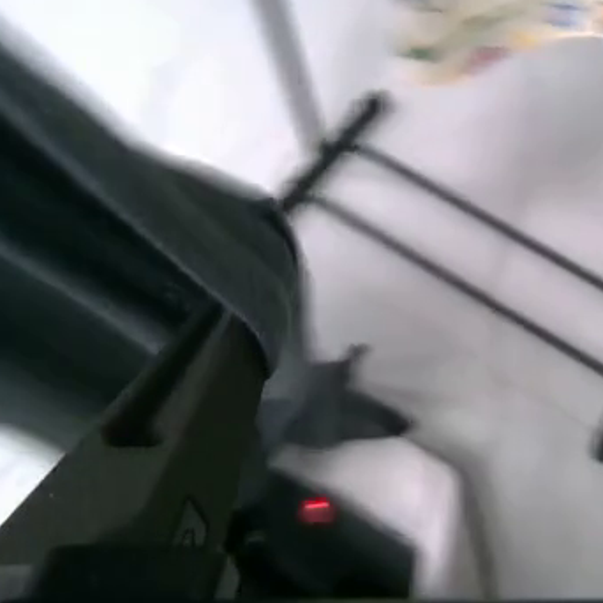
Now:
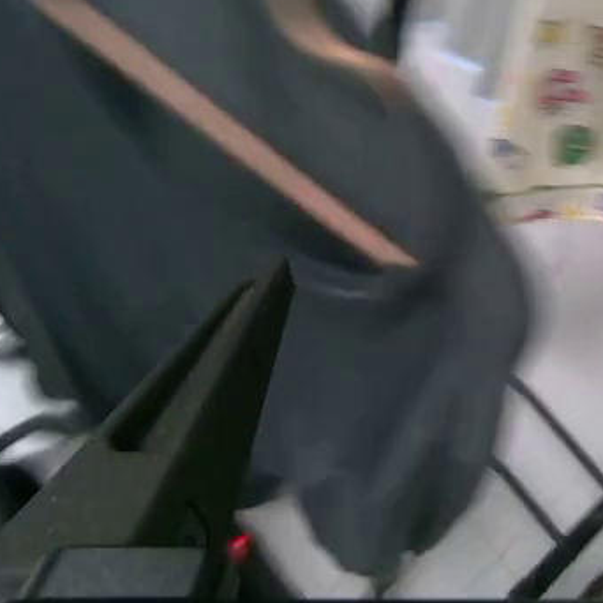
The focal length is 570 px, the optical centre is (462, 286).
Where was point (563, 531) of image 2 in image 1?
out of view
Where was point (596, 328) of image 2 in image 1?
[594, 160]
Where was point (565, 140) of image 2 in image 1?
out of view
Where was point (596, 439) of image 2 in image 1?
out of view
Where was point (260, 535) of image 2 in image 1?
[326, 487]
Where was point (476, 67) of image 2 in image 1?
out of view
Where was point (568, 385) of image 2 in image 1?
[583, 229]
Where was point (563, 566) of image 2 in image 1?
out of view
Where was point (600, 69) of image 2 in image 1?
out of view
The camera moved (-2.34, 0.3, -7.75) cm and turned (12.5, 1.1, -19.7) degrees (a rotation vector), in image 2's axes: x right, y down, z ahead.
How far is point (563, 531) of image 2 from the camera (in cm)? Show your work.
Match in image 1: out of view, so can't triangulate
Depth ≈ 97.6 cm
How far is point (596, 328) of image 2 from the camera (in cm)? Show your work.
Match in image 1: (594, 160)
Lens distortion: small
With the camera's turn undone = (594, 160) rotated by (-12.5, -1.1, 19.7) degrees = (594, 333)
Disparity in y = 333 − 328 = 5 px, too small to triangulate
Depth ≈ 121.9 cm
